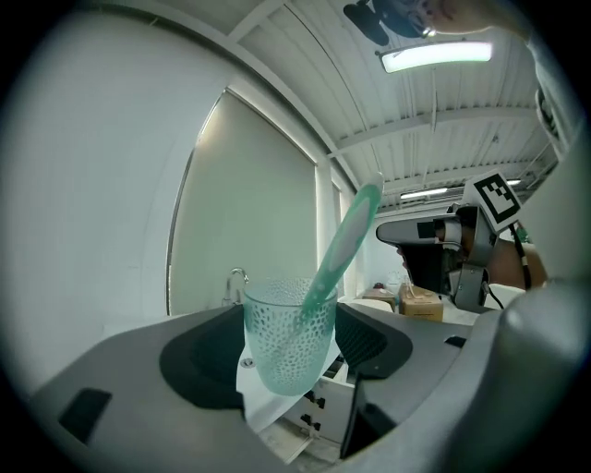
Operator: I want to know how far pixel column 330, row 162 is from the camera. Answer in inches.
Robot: 82in.
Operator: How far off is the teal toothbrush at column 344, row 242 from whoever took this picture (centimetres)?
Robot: 6cm.
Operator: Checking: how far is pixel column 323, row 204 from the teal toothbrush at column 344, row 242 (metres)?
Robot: 1.91m.
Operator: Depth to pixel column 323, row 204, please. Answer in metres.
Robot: 1.88m.
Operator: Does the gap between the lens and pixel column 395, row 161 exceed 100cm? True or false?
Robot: True.
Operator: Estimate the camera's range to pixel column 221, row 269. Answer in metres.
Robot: 0.77m.
